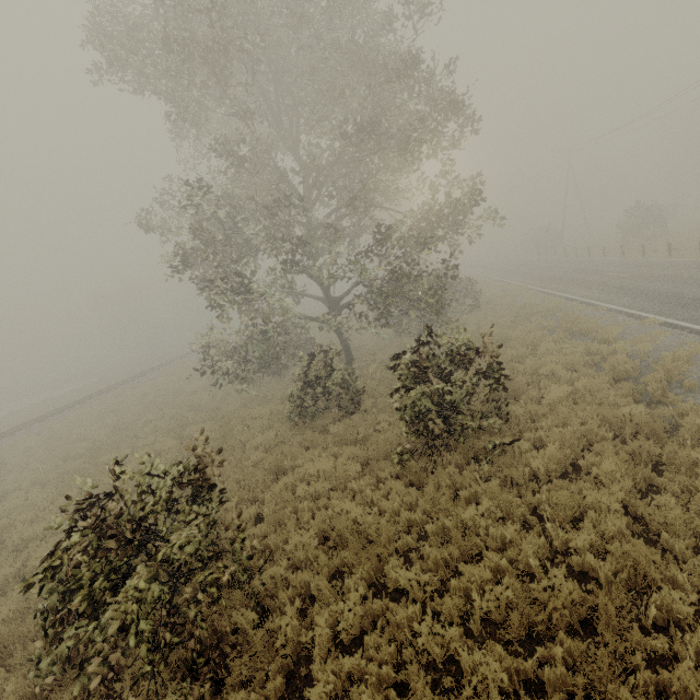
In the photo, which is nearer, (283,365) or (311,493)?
(311,493)

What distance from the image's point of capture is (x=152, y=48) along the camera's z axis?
1087 cm

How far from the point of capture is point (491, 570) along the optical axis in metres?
5.32

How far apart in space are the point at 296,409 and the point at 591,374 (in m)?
9.23

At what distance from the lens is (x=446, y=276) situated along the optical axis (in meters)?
13.1

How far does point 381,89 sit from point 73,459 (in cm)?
2116

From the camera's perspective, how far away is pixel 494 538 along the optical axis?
19.3ft

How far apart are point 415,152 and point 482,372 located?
10.9 metres

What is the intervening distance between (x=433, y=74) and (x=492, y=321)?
10.9 m

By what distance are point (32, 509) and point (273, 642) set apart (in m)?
11.8

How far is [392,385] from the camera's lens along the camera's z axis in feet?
45.7

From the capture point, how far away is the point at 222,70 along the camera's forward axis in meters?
11.7

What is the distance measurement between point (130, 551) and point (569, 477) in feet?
25.2

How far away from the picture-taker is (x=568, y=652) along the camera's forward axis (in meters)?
4.14

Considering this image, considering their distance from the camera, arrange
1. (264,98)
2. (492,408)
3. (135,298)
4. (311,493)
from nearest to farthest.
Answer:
(311,493) → (492,408) → (264,98) → (135,298)

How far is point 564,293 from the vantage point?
68.1ft

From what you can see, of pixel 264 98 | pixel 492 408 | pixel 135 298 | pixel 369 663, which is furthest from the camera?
pixel 135 298

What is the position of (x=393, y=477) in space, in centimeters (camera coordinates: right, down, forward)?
(102, 300, 824)

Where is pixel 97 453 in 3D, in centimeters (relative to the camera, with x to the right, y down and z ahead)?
(-1104, 452, 1532)

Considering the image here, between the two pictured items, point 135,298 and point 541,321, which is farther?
point 135,298

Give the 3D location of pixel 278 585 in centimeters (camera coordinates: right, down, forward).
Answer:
(-123, 406, 603)

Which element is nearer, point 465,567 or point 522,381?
point 465,567
